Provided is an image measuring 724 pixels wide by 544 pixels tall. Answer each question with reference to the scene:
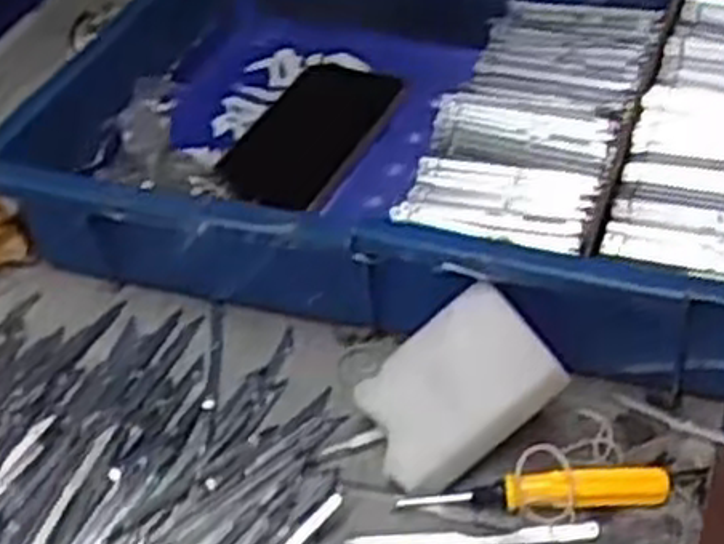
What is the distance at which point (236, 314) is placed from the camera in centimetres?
59.4

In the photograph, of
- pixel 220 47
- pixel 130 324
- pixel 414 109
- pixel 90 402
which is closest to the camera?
pixel 90 402

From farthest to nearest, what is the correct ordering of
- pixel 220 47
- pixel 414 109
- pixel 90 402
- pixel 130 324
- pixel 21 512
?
pixel 220 47 → pixel 414 109 → pixel 130 324 → pixel 90 402 → pixel 21 512

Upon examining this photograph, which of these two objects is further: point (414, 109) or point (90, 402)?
point (414, 109)

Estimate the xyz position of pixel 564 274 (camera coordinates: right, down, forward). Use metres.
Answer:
(0.084, 0.001, 0.475)

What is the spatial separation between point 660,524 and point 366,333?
17.0cm

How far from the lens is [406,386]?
495 mm

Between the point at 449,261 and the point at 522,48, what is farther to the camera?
the point at 522,48

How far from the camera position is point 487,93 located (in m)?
0.607

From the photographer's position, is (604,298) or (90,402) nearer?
(604,298)

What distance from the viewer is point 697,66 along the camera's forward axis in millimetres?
579

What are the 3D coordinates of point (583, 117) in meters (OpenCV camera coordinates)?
(0.113, -0.078, 0.584)

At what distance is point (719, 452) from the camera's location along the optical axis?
0.484 metres

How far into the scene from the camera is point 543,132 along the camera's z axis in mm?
580

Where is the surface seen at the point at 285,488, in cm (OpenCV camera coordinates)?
(-3.2, 9.1, 48.4)

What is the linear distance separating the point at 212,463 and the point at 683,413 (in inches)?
8.17

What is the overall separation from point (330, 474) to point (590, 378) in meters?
0.125

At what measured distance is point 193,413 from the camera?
53.8 cm

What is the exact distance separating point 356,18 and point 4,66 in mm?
233

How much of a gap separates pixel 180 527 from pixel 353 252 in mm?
140

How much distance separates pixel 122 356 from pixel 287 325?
0.268 ft

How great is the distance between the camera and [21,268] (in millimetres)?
625

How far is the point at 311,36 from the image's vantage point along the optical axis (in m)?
0.748
